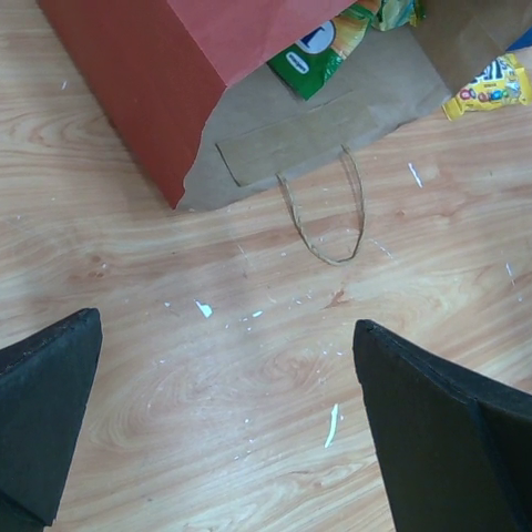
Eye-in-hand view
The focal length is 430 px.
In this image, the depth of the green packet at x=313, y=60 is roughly 0.37 metres.
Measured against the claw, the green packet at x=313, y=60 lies right.
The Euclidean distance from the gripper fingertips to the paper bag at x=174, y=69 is 0.12 metres.
